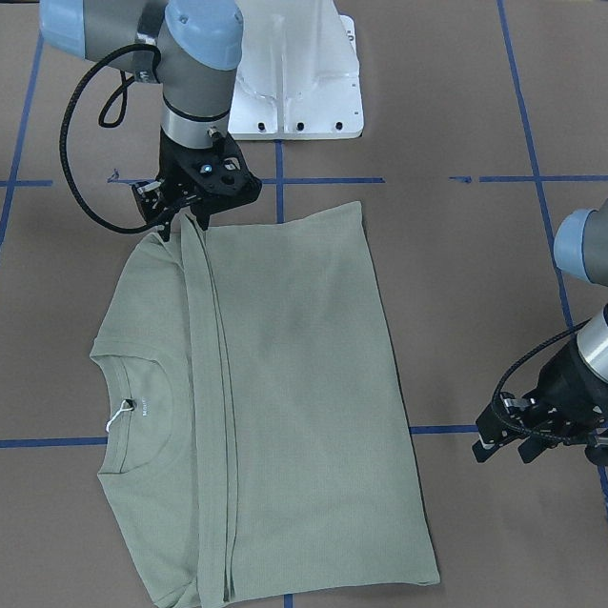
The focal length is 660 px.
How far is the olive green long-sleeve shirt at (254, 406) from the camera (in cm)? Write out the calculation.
Edge pixels: (96, 424), (411, 388)
Real span ~ 40.2 cm
Span in pixels = sqrt((411 - 96)**2 + (424 - 388)**2) = 317 px
Distance from the camera = focal length * real span / span in pixels = 660 * 40.2 / 317 = 83.7 cm
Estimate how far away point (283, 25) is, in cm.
91.8
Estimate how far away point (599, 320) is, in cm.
60.0
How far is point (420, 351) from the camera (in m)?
0.891
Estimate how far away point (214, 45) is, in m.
0.631
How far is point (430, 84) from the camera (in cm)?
109.7
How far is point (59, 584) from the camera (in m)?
0.749
